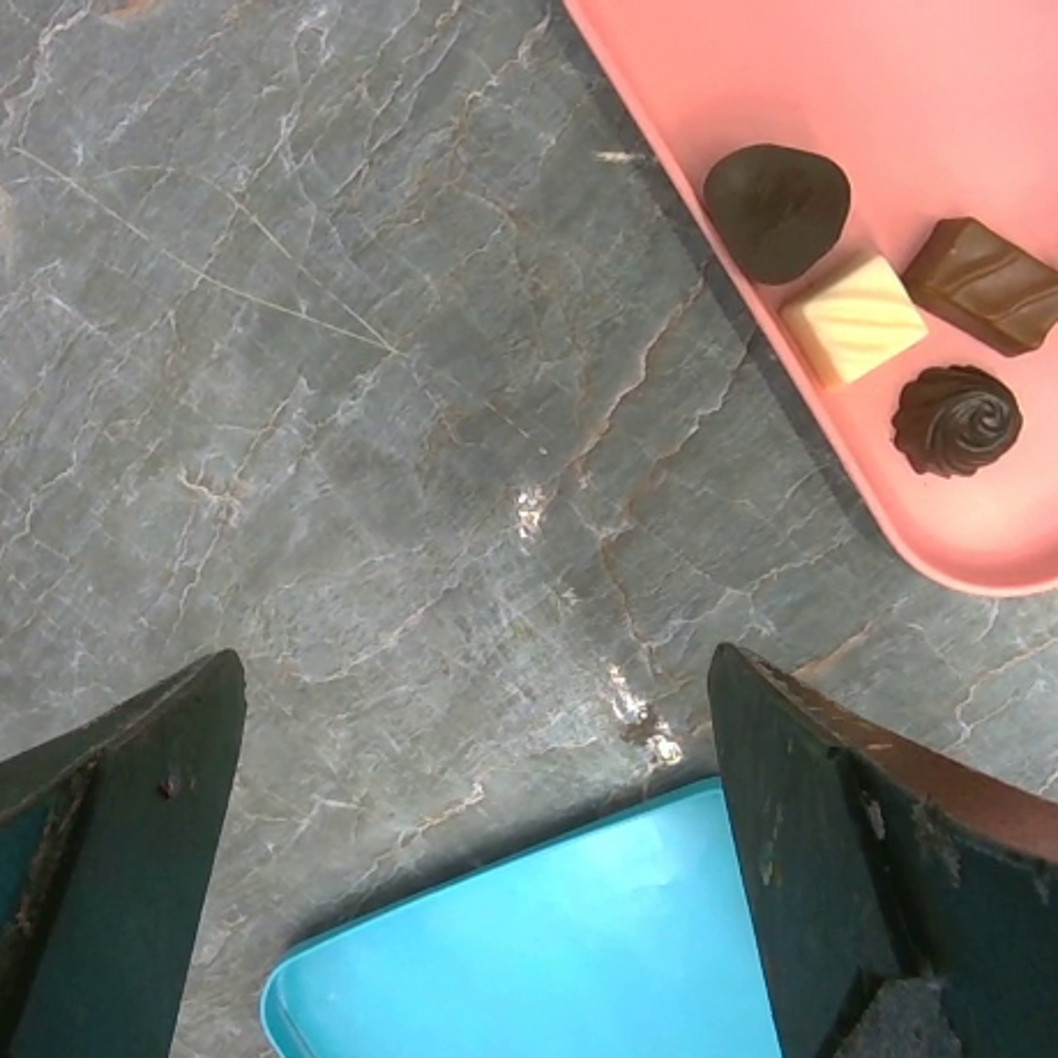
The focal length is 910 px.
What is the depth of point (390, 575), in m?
0.270
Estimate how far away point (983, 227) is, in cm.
21.2
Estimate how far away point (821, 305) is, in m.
0.219
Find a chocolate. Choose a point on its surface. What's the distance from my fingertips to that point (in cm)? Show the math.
Where the fingertips would meet: at (475, 670), depth ≈ 14.9 cm
Chocolate: at (971, 277), depth ≈ 21.4 cm
Ahead = object depth − fingertip depth = 21.4 − 14.9 = 6.5 cm
Right of the fingertips ≈ 11.8 cm
Down from the fingertips ≈ -8.5 cm
Straight-line distance = √(ahead² + right² + down²) = √(6.5² + 11.8² + (-8.5)²) = 15.9 cm
